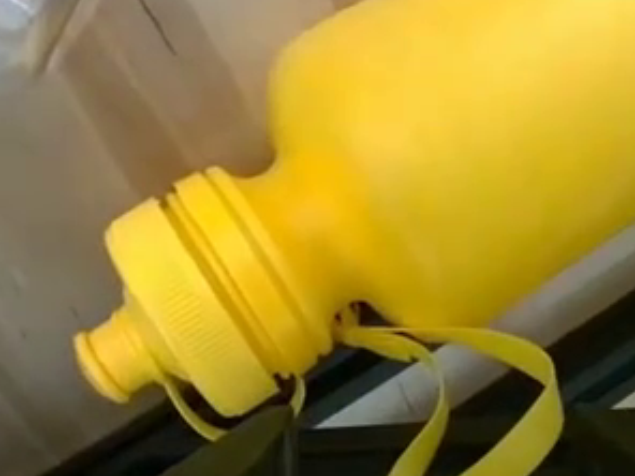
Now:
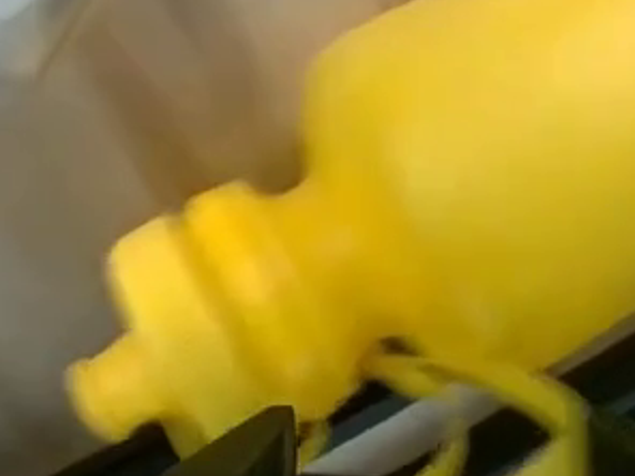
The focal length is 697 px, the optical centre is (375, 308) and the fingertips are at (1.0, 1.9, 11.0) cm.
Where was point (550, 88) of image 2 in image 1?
[488, 72]
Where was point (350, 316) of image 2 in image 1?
[324, 282]
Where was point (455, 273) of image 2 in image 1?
[415, 241]
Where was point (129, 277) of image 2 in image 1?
[123, 254]
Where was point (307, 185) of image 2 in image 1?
[277, 168]
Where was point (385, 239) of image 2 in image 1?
[349, 212]
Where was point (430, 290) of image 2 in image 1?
[393, 257]
